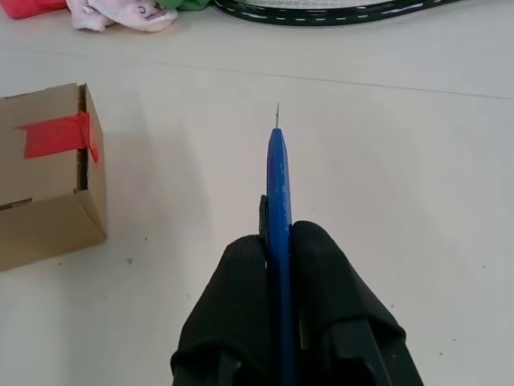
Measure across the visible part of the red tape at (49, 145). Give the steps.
True size ≈ 5.2 cm
Endpoints: (24, 150), (93, 137)
Size in pixels = √((93 − 24)² + (150 − 137)²) = 70 px
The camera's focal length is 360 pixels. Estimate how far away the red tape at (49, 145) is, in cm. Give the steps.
Distance = focal length × true size / size in pixels = 360 × 5.2 / 70 = 26.7 cm
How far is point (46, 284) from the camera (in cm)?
26.3
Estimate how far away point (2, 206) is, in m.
0.23
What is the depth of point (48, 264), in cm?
27.3
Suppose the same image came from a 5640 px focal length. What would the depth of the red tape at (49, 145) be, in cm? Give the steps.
Distance = focal length × true size / size in pixels = 5640 × 5.2 / 70 = 419.0 cm
